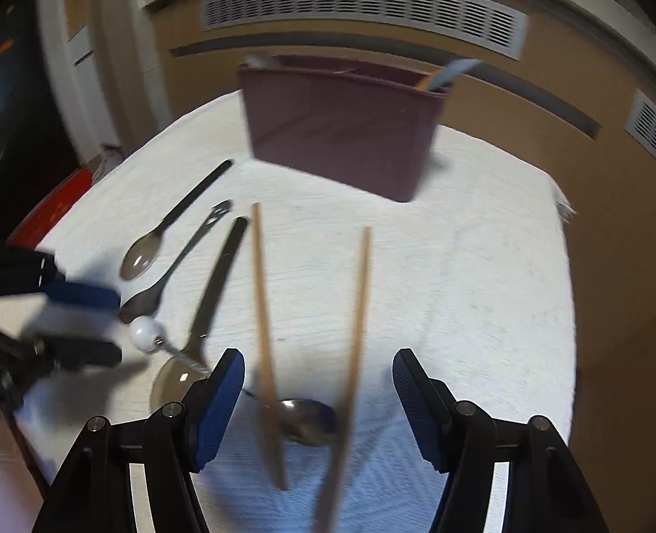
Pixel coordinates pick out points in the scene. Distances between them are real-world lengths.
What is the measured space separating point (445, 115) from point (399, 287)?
33.6 centimetres

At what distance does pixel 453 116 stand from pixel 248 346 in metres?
0.420

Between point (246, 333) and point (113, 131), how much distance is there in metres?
1.863

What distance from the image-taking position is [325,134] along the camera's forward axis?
0.726 ft

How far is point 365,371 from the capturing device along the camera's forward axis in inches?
5.79

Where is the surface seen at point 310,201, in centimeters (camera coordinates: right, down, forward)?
(-1.5, -5.6, 23.6)

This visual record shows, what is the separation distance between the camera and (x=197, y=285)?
0.180 m

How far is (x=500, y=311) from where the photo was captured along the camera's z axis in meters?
0.172

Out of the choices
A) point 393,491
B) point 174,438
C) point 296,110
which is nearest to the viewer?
point 174,438

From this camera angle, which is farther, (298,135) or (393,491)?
(298,135)

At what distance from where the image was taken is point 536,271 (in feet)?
0.645

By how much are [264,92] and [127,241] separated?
18.1 cm

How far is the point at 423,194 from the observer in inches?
9.79

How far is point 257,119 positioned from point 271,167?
5.4 cm

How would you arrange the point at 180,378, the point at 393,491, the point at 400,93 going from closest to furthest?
the point at 393,491, the point at 180,378, the point at 400,93

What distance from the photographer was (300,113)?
0.215 meters

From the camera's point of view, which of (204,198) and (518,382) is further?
(204,198)

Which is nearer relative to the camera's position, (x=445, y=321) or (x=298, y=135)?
(x=445, y=321)

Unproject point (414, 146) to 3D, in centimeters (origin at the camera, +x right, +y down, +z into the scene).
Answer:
(6.7, -9.2, 19.5)

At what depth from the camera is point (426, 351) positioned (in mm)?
155

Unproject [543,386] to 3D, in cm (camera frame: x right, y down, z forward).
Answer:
(14.8, 7.9, 13.5)

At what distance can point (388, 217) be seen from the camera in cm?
22.6

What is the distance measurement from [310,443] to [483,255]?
0.186 meters
